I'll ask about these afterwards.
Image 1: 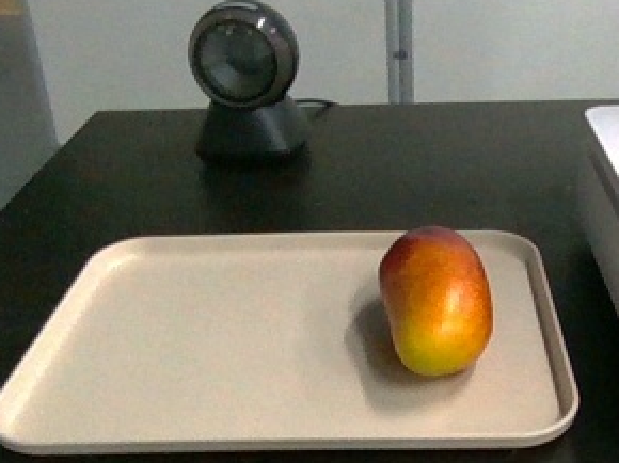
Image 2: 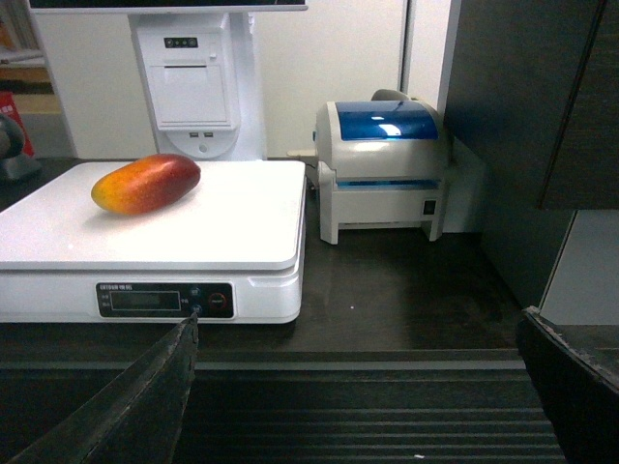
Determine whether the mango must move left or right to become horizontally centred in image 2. right
